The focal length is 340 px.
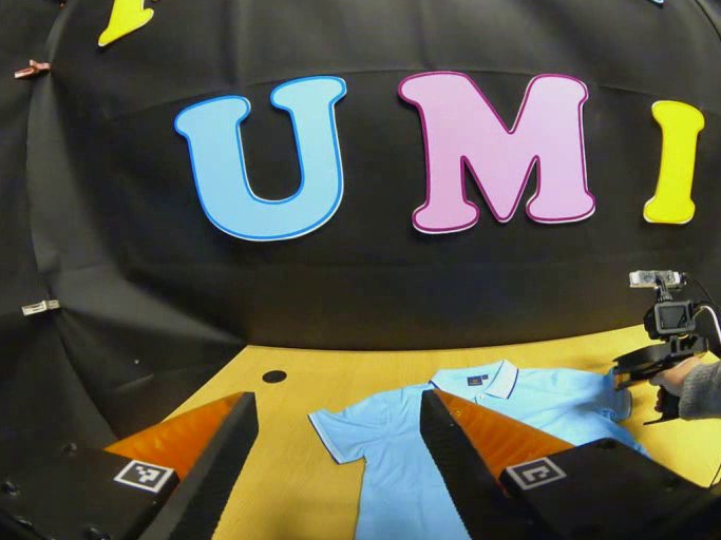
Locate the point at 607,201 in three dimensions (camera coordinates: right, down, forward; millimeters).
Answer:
(469, -132, 500)

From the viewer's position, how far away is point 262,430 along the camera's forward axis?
497 mm

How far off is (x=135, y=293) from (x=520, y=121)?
35.79 inches

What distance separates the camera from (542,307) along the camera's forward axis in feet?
2.036

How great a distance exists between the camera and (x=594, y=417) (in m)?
0.411

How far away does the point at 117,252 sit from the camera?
644 millimetres

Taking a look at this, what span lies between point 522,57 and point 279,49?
16.84 inches

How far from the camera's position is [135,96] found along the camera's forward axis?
19.49 inches

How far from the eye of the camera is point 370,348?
0.718 meters

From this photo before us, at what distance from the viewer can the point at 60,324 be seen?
22.38 inches

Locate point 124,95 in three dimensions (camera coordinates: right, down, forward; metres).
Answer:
(-0.499, -0.414, 0.493)

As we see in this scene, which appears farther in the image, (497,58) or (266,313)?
(266,313)

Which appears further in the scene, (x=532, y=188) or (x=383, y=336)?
(x=383, y=336)

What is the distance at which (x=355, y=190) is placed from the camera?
0.561 meters

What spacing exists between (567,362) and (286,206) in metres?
0.657

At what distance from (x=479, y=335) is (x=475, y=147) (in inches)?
16.83

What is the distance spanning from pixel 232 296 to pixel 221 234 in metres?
0.157

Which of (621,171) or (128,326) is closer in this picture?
(621,171)

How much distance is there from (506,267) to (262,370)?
55.2 cm

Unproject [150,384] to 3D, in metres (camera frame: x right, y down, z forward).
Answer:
(-0.543, 0.358, 0.720)

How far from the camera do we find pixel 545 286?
1.967 ft
